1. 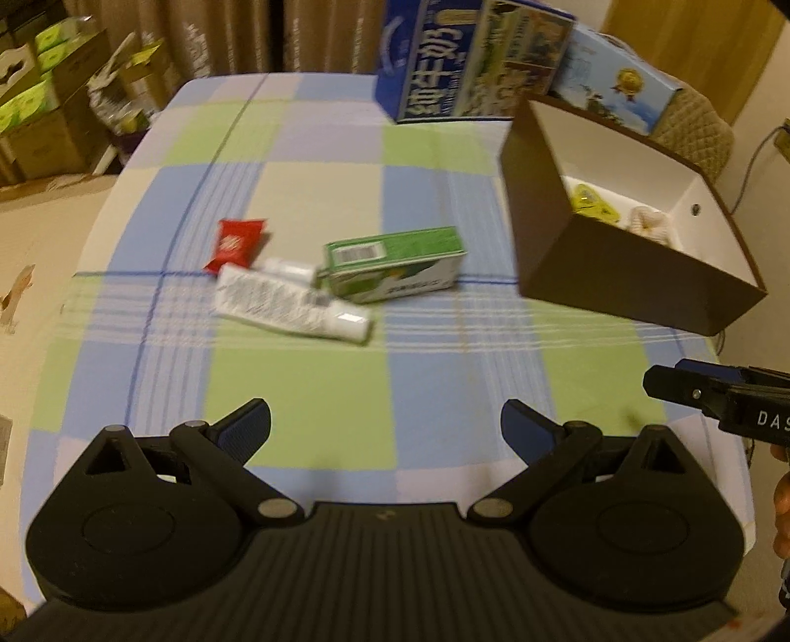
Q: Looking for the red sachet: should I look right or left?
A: left
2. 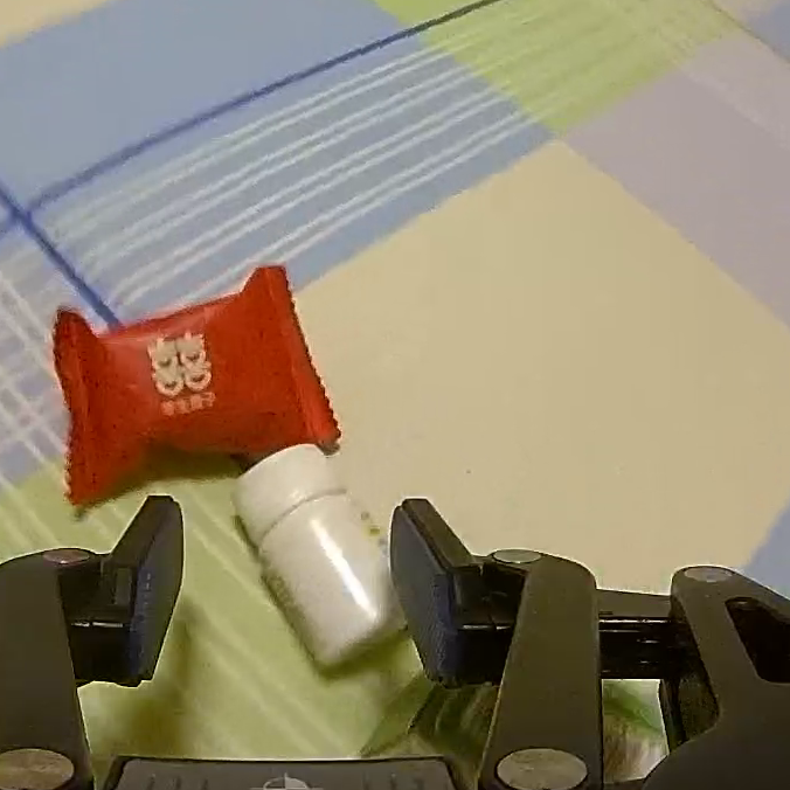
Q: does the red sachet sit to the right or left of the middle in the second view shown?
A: left
